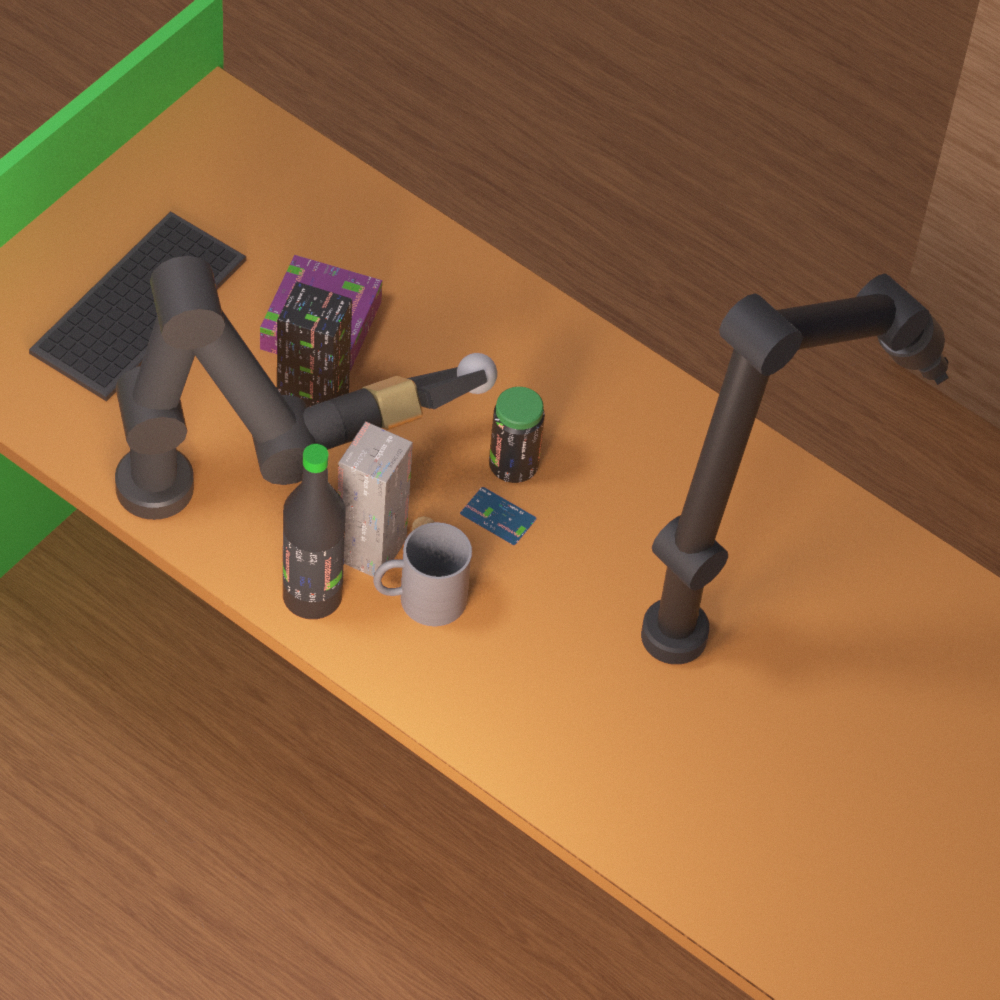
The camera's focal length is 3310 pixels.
Input: i need the depth for the bottle at [313, 541]
A rough figure will do.
Output: Roughly 4.0 m from the viewpoint.
Input: Estimate, in the real 3D scene, the distance from the bottle at [313, 541] to point [61, 324]. A rough figure will do.
Output: Straight line: 0.6 m.
Input: How far from the camera would you say point [538, 969] is? A rough figure will do.
Output: Approximately 4.7 m.
